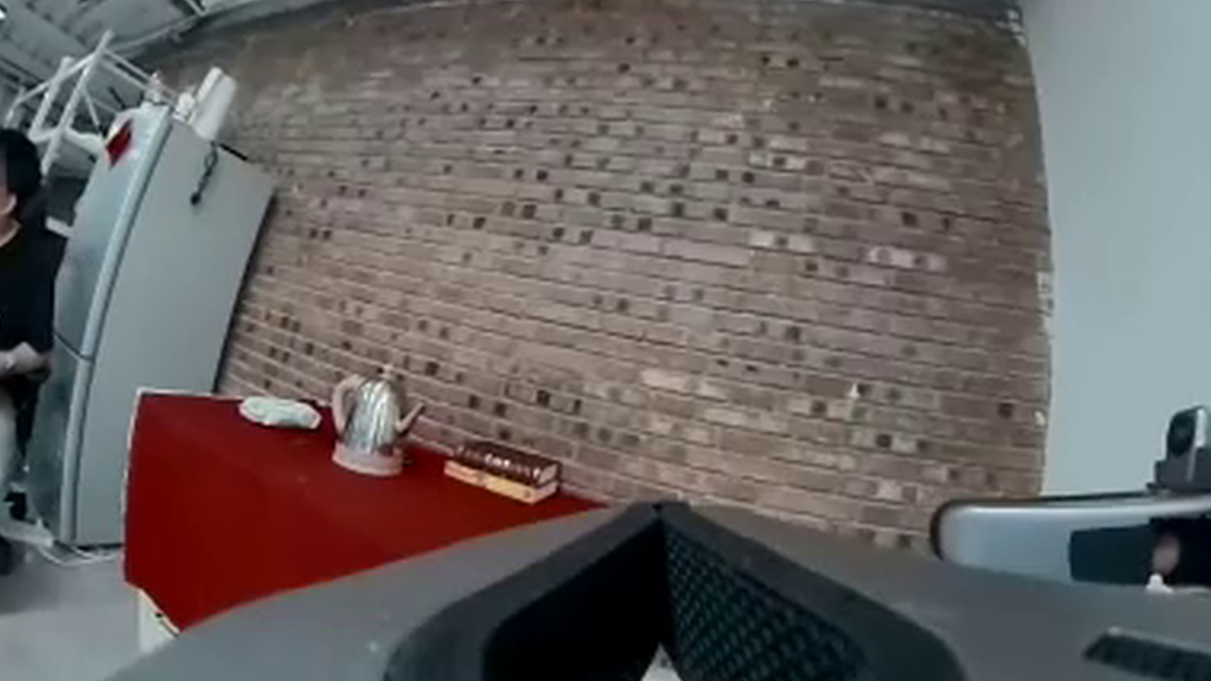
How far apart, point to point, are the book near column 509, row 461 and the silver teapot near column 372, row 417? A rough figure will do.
33 centimeters

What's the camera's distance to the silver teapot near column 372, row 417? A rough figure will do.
95 centimeters

